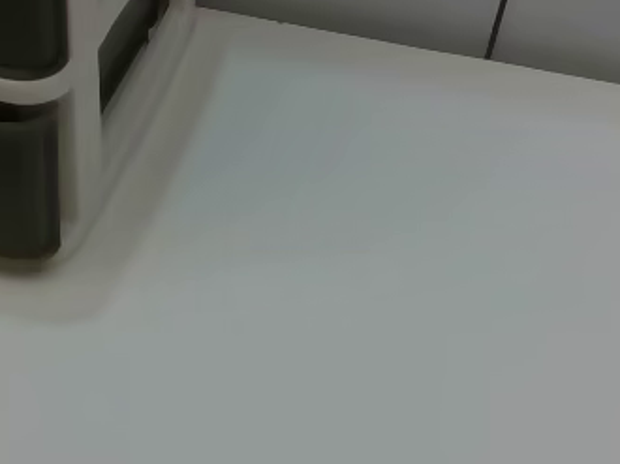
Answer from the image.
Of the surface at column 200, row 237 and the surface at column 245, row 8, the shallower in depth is the surface at column 200, row 237.
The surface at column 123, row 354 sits 47.2 cm from the camera.
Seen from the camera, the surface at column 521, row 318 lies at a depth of 51.3 cm.
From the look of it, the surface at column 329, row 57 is 64.7 cm from the camera.
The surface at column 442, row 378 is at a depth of 48.1 cm.
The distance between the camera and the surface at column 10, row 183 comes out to 46.0 cm.
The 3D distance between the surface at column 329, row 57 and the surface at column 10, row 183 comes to 24.3 cm.
